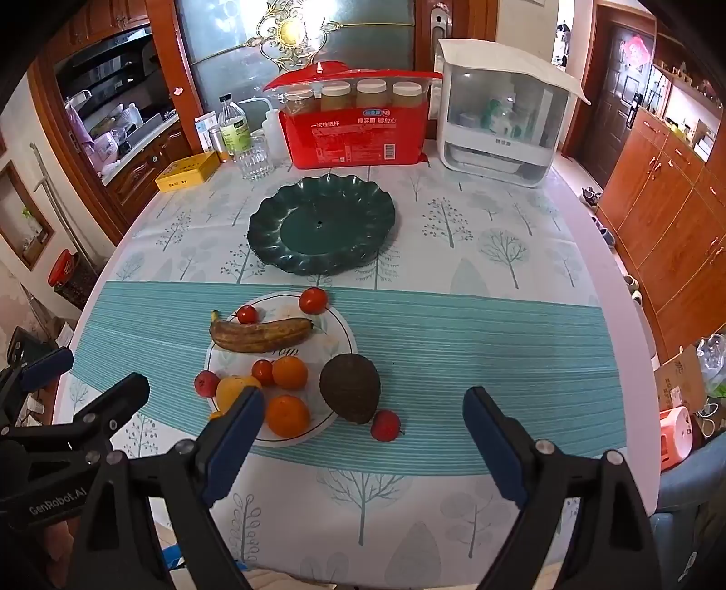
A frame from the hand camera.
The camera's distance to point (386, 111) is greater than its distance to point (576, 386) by 138 mm.
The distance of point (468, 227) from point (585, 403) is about 332 mm.
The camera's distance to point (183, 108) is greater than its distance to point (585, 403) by 250 mm.
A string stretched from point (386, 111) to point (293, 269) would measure 348 mm.
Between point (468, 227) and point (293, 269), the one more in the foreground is point (293, 269).
